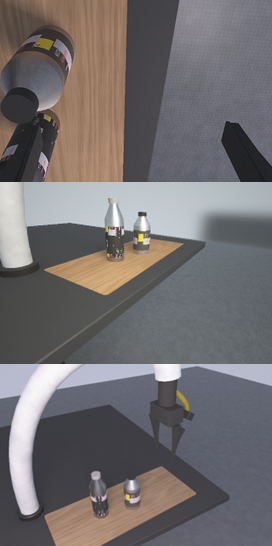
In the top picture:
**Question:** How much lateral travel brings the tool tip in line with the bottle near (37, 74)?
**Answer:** Left by 7.7 centimeters.

